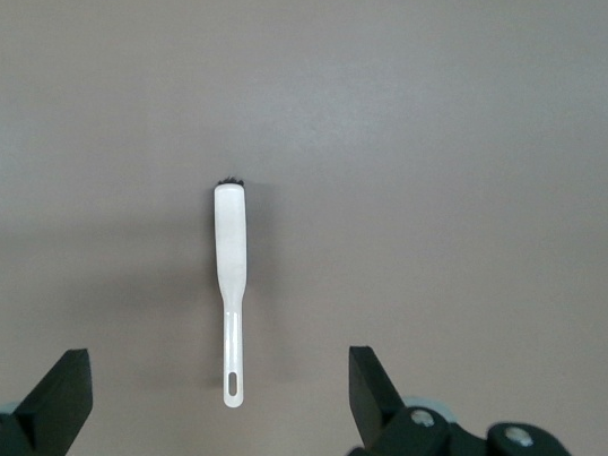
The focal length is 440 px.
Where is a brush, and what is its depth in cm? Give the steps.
Location: (232, 250)
Edges: (228, 181), (237, 406)
Size in the image = sqrt((237 - 228)^2 + (406 - 181)^2) = 225 px
Physical size ≈ 28.4 cm
Depth = focal length * physical size / size in the image = 440 * 28.4 / 225 = 55.5 cm
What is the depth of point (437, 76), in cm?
57.8
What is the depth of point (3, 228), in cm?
61.1
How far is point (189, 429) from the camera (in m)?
0.631
